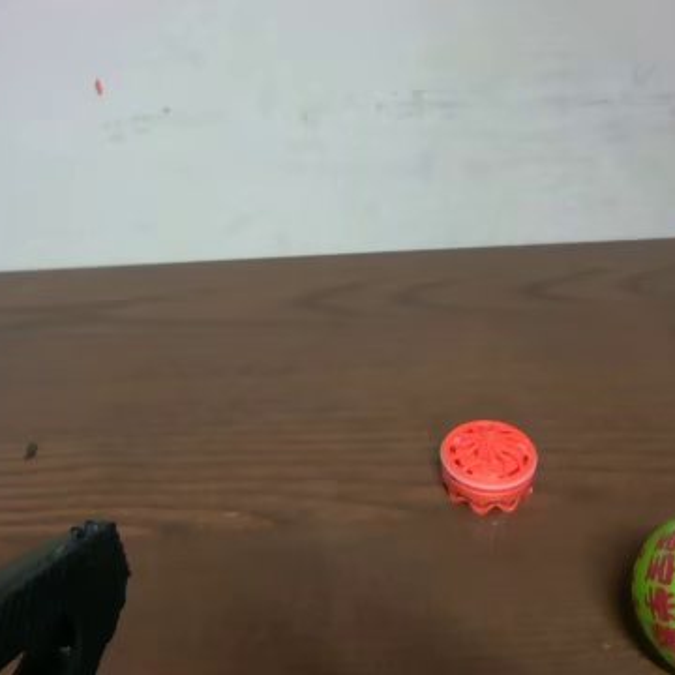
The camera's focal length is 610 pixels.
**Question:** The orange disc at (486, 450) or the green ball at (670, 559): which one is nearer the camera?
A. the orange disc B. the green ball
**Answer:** B.

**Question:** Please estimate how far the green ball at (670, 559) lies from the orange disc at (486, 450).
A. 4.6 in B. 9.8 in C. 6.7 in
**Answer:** A.

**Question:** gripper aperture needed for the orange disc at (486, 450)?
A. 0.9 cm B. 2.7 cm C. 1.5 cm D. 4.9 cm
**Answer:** D.

